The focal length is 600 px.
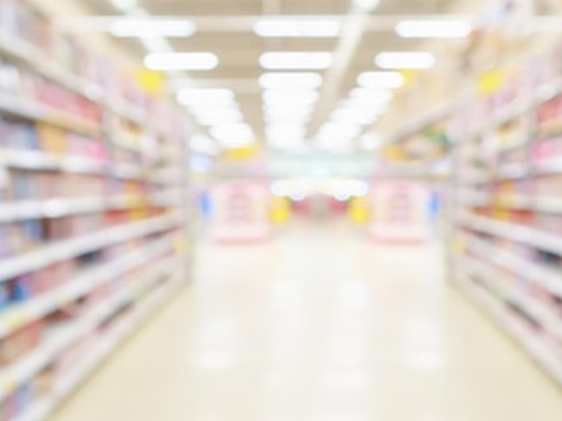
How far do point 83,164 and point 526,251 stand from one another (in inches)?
137

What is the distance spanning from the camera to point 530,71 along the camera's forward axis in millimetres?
4757

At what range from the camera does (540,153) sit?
4.40m

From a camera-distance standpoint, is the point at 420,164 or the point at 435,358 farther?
the point at 420,164

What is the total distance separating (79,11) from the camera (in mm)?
10774

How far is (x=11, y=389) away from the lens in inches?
113

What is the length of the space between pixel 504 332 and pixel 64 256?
143 inches

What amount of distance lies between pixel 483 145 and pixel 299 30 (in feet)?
17.7

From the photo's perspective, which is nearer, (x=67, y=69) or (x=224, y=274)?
(x=67, y=69)

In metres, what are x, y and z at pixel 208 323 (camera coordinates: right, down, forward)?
(-0.66, 1.05, 5.56)

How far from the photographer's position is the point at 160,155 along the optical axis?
6.64m

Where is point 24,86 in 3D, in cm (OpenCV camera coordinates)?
(-138, -67, 333)

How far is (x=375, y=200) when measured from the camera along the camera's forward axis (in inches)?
530

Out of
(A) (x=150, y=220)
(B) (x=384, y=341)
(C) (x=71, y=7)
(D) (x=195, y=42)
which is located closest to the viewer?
(B) (x=384, y=341)

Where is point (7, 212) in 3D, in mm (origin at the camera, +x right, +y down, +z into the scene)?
(-1307, 9, 2956)

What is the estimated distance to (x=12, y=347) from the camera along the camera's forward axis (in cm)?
307

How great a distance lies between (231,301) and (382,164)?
9.51 meters

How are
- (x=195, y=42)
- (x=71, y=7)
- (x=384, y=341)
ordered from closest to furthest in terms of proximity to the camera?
(x=384, y=341) → (x=71, y=7) → (x=195, y=42)

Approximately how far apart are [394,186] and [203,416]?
1039 centimetres

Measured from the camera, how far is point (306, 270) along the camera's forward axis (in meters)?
8.98

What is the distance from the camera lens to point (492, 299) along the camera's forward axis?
18.7ft

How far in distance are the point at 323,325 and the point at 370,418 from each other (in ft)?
7.14

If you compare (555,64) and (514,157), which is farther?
(514,157)
